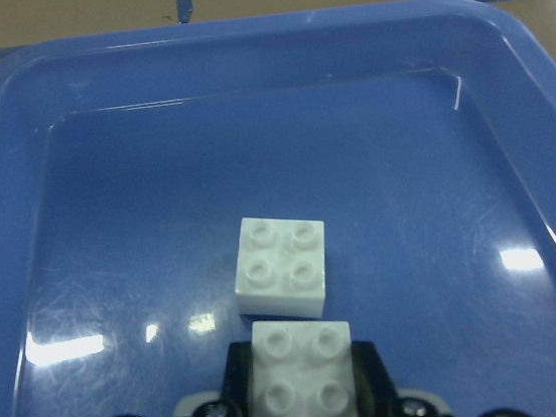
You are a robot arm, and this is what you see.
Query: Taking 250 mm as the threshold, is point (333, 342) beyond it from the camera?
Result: nope
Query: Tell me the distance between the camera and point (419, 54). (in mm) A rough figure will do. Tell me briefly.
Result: Close to 248 mm.
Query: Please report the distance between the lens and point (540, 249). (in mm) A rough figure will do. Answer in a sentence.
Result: I'd estimate 194 mm.
